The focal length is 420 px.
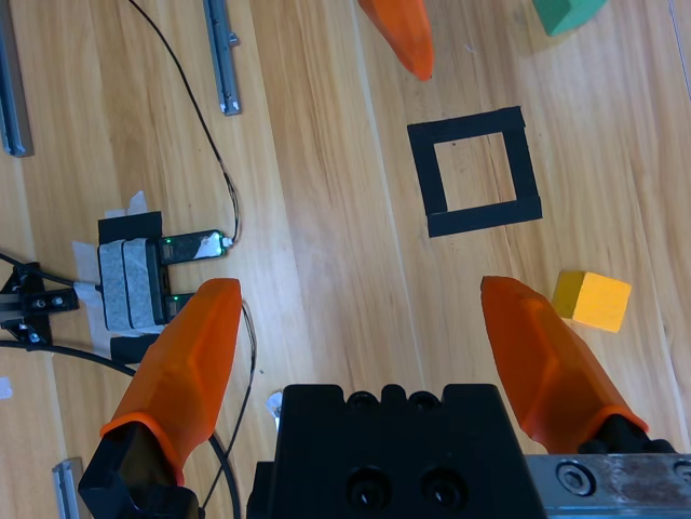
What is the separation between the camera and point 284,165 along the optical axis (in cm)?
37.2

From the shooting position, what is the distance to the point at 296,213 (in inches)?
14.61

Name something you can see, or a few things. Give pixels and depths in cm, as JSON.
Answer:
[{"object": "yellow cube", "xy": [591, 300], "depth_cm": 33.1}, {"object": "small taped circuit board", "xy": [163, 254], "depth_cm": 36.0}]

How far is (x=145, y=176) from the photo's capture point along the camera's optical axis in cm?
37.1

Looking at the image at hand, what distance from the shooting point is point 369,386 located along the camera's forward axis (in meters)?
0.367

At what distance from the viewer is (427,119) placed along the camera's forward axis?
1.228 feet

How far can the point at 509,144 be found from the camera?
374 millimetres

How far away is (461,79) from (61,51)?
0.360 metres

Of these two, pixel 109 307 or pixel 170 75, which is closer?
pixel 109 307

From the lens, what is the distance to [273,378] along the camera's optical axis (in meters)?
0.367

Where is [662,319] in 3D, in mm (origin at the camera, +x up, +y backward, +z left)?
(-45, -369, -280)

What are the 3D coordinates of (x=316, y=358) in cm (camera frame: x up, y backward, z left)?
(-7.8, -36.8, 2.5)

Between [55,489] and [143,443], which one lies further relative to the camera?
[55,489]

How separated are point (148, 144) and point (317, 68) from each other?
16.5 centimetres

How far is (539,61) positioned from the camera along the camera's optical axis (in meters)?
0.377

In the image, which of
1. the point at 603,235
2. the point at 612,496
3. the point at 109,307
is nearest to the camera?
the point at 612,496

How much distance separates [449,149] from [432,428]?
0.337 meters

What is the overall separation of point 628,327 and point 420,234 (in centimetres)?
20.1
